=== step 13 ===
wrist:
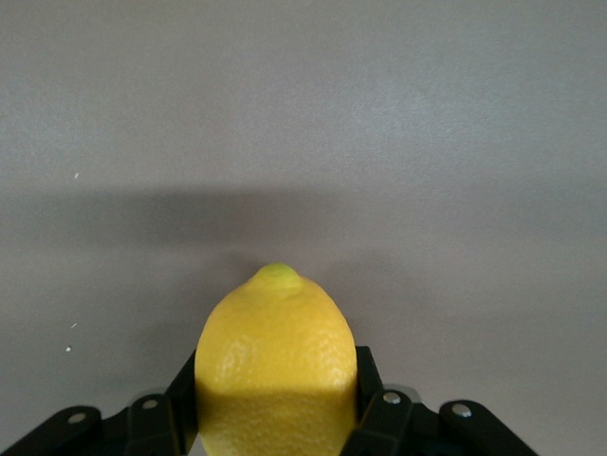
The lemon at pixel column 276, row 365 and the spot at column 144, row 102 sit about 14.6 centimetres from each other.
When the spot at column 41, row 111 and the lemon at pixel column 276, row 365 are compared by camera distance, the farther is the spot at column 41, row 111.
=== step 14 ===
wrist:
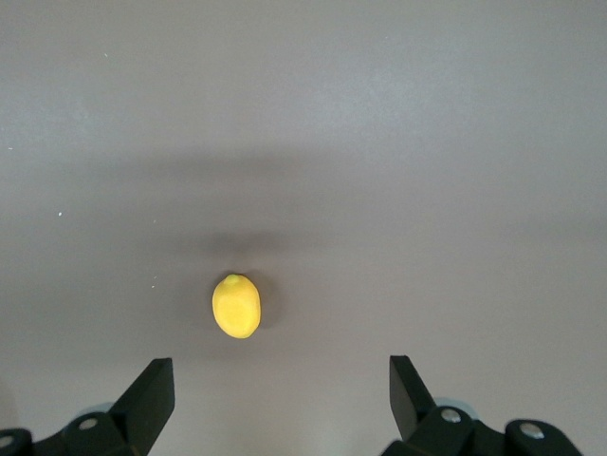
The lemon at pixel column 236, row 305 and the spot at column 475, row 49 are 43.8 centimetres apart.
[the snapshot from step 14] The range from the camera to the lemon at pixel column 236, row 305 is 48.1 centimetres.
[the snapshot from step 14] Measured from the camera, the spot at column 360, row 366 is 55.9 centimetres away.
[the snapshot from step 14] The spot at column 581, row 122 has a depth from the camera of 46.1 centimetres.
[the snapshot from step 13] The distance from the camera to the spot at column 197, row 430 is 13.2 centimetres.
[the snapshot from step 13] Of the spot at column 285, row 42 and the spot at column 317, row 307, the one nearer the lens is the spot at column 317, row 307.
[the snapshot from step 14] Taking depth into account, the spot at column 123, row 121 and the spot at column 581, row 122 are 58.8 centimetres apart.
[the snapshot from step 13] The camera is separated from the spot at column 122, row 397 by 21.2 centimetres.
